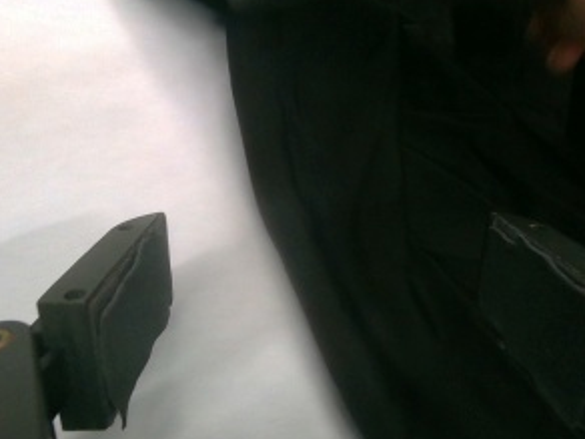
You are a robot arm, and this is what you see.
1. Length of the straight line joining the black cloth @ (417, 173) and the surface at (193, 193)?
Approx. 77 millimeters.
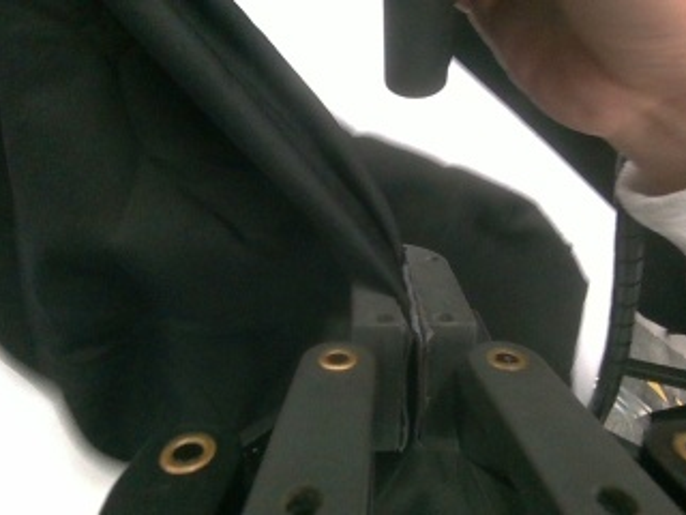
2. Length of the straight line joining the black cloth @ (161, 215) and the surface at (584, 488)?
Approx. 172 millimeters.
